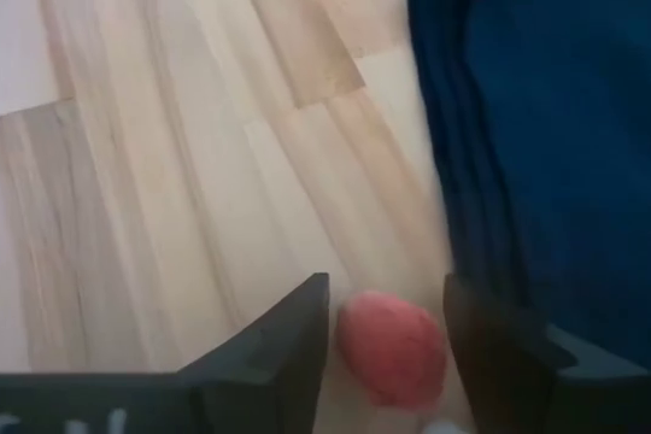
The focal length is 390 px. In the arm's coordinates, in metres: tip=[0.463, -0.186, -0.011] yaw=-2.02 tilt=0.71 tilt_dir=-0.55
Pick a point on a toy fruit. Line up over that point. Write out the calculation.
Toy fruit: pixel (391, 352)
Going straight down, the gripper lands at: (392, 286)
Error right in the picture ≈ -0.004 m
Error up in the picture ≈ -0.017 m
Picture right, in the arm's axes = (cos(yaw), sin(yaw)) = (cos(-2.02), sin(-2.02)) = (-0.434, -0.901)
Picture up, in the arm's axes = (-sin(yaw), cos(yaw)) = (0.901, -0.434)
Move = error right * picture right + error up * picture up = -0.004 * (-0.434, -0.901) + (-0.017) * (0.901, -0.434) = (-0.014, 0.011) m
New position = tip + move = (0.463, -0.186) + (-0.014, 0.011) = (0.449, -0.175) m
Length of the move = sqrt((-0.014)^2 + 0.011^2) = 0.018 m
Already lined up (within 0.02 m)? 0.018 < 0.02, so yes
